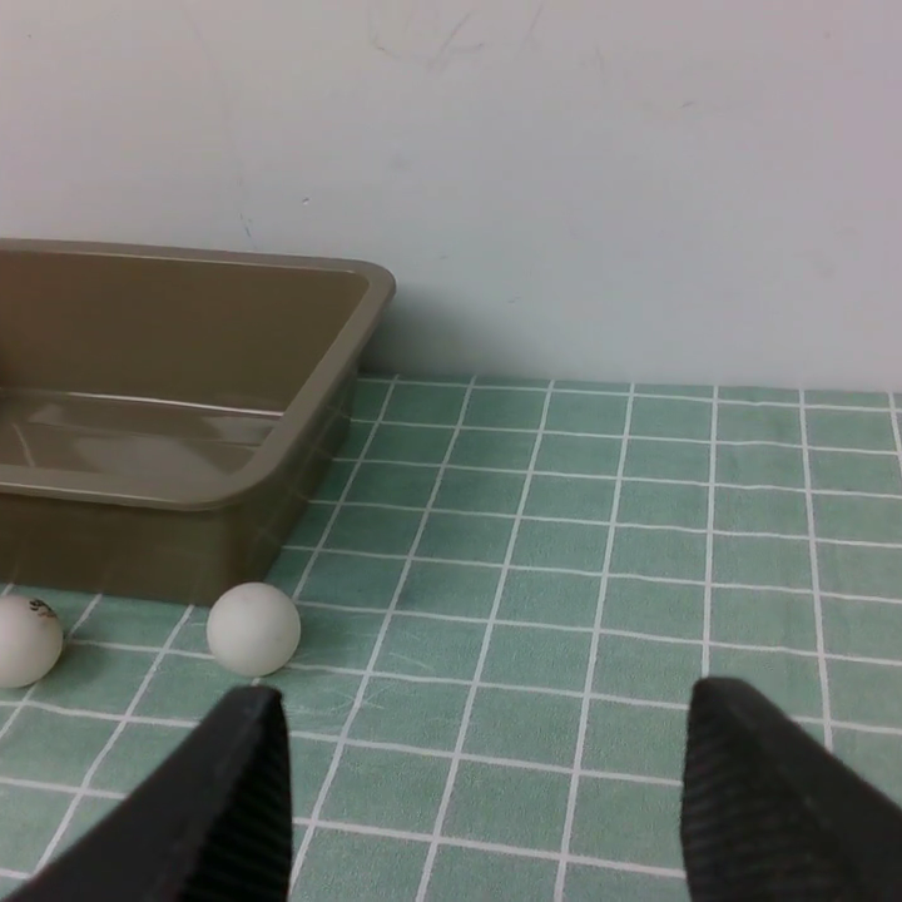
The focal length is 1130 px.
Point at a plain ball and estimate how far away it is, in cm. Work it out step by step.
Position in the image: (252, 624)
Edges: (207, 630), (300, 630)
Apparent size = 300 - 207 = 93 px
Actual size ≈ 3.9 cm
Distance = focal length × actual size / apparent size = 1130 × 3.9 / 93 = 47.4 cm
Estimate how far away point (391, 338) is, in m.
0.698
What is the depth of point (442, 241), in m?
0.652
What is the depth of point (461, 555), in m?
0.561
